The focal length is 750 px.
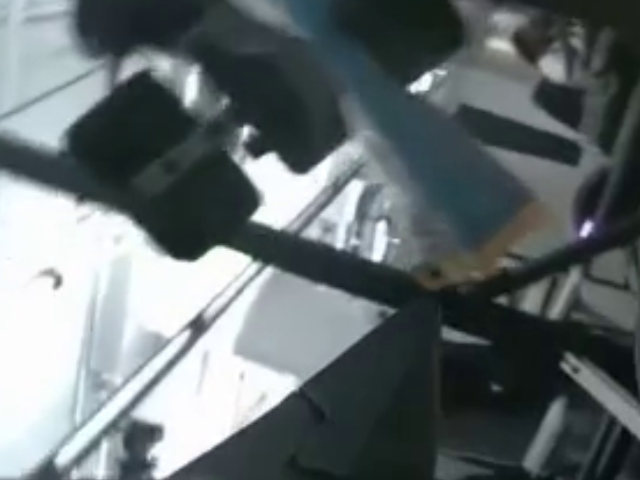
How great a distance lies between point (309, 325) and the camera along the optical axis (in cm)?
451.4

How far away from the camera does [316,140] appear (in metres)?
0.256

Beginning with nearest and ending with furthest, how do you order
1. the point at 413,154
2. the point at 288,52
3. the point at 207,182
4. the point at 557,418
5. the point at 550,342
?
1. the point at 413,154
2. the point at 288,52
3. the point at 207,182
4. the point at 550,342
5. the point at 557,418

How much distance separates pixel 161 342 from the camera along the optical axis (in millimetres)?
4744

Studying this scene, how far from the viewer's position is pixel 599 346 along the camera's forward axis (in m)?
0.803

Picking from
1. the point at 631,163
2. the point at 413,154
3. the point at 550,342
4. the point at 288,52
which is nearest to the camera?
the point at 413,154

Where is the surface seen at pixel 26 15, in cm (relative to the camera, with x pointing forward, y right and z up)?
(373.2, -132.4, 104.4)

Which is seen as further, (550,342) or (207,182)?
(550,342)

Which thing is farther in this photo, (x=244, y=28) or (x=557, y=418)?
(x=557, y=418)

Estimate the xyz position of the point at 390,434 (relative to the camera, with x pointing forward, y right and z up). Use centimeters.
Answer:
(7.1, 0.7, -1.8)

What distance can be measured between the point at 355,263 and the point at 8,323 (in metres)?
3.806

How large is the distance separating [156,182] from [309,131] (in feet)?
0.188

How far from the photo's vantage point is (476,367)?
7.466ft

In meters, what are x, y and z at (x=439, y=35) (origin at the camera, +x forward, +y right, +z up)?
(0.242, 0.039, 0.067)

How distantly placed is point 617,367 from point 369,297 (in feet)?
0.927

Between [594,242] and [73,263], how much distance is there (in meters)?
4.125

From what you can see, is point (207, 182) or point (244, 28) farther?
point (207, 182)

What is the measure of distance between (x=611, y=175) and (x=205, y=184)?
40.13 inches

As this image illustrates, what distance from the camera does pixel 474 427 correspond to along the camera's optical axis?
2.061 metres

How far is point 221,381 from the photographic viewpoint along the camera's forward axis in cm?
468.0

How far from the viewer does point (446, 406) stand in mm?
2152

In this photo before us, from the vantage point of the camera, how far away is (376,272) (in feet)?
2.707

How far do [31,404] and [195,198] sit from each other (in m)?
4.728
